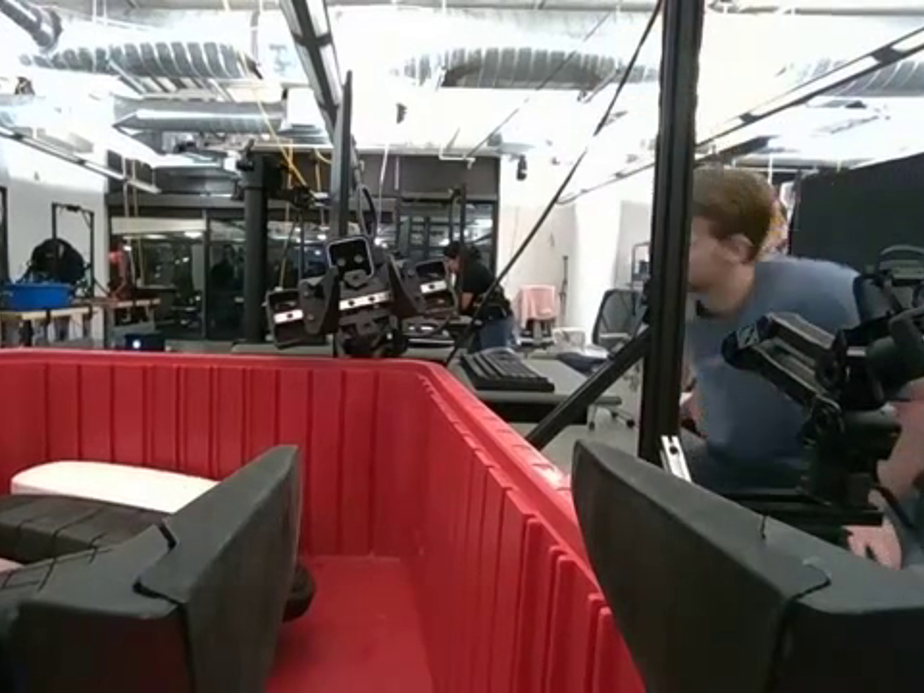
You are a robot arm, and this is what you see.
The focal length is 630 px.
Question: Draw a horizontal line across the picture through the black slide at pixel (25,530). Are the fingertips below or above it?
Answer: above

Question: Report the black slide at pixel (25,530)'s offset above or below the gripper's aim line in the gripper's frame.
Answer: down 20.9 cm

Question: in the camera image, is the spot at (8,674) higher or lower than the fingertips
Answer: lower

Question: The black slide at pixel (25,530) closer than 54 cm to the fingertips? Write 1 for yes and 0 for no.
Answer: 1

